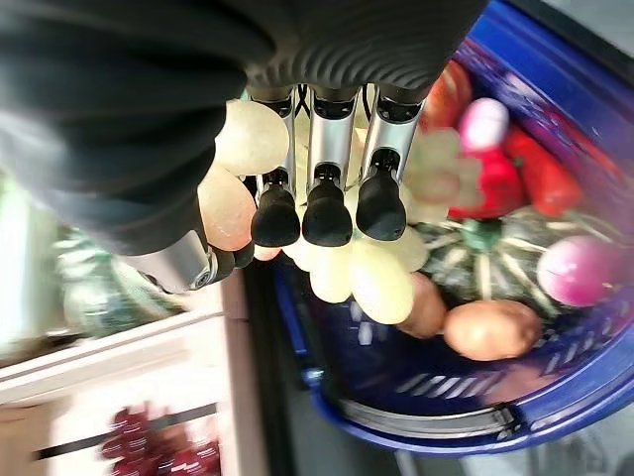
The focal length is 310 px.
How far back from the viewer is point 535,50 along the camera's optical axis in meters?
0.229

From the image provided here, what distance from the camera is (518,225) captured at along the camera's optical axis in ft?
1.214

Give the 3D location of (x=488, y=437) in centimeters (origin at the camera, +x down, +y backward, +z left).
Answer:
(12.6, -21.8, -13.1)

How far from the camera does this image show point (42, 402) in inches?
17.04

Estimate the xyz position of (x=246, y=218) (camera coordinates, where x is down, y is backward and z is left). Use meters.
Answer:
(-0.013, -0.112, 0.019)

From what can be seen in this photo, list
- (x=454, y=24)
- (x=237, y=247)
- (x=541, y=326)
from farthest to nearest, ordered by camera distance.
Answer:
1. (x=541, y=326)
2. (x=237, y=247)
3. (x=454, y=24)

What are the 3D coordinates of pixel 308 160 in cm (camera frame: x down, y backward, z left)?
(-4.1, -13.6, -0.4)

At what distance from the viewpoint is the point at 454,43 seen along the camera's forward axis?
0.073 metres

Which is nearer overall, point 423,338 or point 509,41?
point 509,41

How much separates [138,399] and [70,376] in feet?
0.289

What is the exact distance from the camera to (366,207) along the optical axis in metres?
0.120

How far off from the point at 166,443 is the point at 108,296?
189mm

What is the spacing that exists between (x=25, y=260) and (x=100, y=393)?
0.666ft

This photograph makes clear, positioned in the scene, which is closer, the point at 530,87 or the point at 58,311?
the point at 530,87

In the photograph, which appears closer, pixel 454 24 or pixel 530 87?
pixel 454 24

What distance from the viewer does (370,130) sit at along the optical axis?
12.6cm

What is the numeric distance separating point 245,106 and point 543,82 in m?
0.247

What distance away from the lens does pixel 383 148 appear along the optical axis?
126mm

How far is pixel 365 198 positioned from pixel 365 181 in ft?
0.042

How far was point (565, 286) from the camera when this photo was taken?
32.4 centimetres

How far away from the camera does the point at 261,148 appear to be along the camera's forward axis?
0.108 meters

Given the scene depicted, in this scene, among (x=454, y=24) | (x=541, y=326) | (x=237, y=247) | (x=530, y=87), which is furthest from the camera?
(x=541, y=326)

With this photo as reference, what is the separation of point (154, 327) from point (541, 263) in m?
0.419
